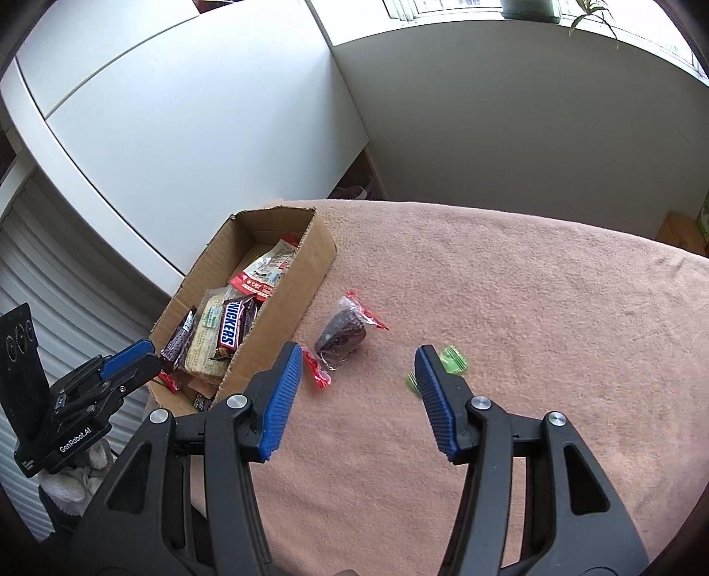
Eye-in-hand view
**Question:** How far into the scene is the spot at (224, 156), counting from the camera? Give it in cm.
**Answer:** About 39.0 cm

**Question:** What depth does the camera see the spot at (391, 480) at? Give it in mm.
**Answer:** About 163 mm

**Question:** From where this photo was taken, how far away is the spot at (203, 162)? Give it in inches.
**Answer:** About 14.1 in

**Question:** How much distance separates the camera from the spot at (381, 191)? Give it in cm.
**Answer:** About 89.9 cm

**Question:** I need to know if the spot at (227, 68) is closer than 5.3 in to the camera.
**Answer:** No

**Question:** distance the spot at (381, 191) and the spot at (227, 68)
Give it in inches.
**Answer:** About 25.7 in

